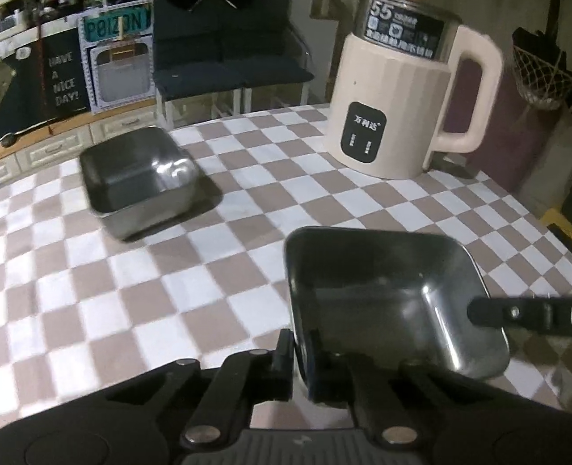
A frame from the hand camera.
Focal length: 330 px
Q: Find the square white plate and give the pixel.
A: not in frame
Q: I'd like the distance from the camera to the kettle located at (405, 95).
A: about 31.7 centimeters
